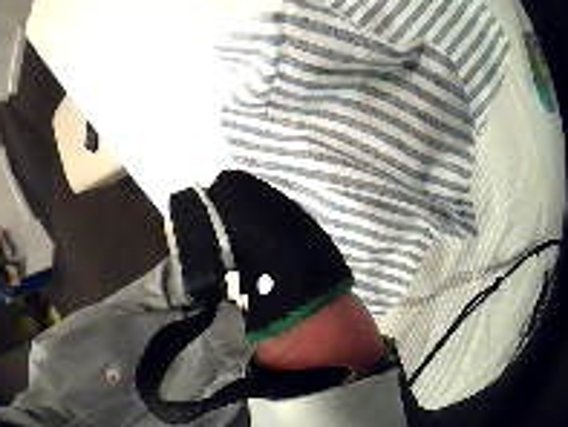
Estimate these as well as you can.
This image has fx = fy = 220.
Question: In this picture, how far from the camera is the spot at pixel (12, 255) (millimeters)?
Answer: 1164 mm.

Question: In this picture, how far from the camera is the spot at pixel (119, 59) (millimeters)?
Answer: 195 mm.

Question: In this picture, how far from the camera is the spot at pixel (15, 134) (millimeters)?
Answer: 1242 mm.

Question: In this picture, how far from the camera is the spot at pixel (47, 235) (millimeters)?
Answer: 1652 mm.

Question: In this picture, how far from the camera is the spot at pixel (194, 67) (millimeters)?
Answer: 187 mm.

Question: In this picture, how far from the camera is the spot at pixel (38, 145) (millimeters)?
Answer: 1227 mm.

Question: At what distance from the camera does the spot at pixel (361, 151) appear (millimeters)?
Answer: 158 mm.

